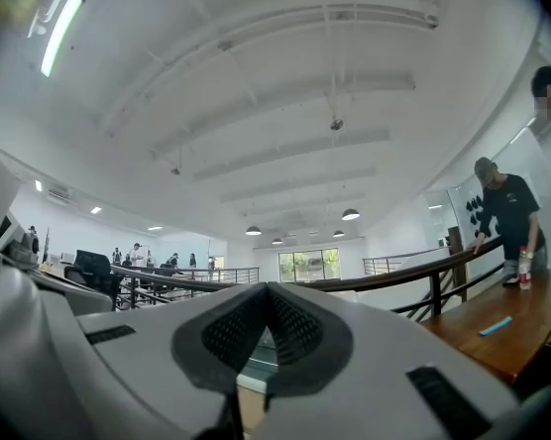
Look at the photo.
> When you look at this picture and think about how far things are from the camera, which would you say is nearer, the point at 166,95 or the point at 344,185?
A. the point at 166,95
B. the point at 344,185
A
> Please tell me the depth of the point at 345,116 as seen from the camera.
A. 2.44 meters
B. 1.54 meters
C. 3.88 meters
A
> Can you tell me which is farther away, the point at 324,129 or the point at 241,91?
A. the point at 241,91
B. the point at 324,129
B
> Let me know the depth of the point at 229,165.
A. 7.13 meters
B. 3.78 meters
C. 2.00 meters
B
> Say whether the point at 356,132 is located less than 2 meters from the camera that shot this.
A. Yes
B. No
B
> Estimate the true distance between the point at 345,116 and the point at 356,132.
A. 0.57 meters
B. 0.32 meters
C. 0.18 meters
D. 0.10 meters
A
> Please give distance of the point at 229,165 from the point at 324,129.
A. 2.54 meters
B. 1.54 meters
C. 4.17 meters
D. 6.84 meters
A
